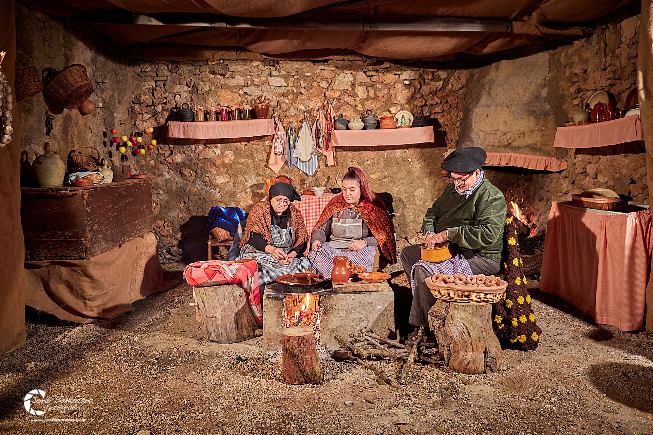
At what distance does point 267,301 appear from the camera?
334 centimetres

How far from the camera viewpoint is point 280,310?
3355mm

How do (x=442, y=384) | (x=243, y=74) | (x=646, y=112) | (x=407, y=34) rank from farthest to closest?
1. (x=243, y=74)
2. (x=407, y=34)
3. (x=646, y=112)
4. (x=442, y=384)

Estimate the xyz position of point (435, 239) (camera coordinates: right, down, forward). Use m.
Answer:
(0.88, 0.18, 3.44)

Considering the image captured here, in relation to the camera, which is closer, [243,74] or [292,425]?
[292,425]

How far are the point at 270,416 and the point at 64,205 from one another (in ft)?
8.71

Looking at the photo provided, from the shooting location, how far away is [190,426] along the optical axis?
95.0 inches

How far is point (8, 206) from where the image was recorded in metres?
3.27

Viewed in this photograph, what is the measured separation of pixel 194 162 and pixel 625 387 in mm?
5765

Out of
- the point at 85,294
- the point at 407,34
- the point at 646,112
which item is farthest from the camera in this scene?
the point at 407,34

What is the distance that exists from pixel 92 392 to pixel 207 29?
4.23 metres

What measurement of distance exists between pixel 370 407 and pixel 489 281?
117 centimetres

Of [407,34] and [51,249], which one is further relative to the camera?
[407,34]

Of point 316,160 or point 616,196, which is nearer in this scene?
point 616,196

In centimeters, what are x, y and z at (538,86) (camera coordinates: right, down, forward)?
(286, -177, 575)

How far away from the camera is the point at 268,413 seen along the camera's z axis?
252cm

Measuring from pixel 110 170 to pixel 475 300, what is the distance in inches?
152

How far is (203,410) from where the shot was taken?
8.45 feet

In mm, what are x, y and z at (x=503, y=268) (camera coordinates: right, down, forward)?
(1405, 409, 3369)

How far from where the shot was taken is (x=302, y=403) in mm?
2627

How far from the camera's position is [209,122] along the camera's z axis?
20.2 feet

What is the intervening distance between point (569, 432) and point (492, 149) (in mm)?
4589

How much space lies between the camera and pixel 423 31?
514 centimetres
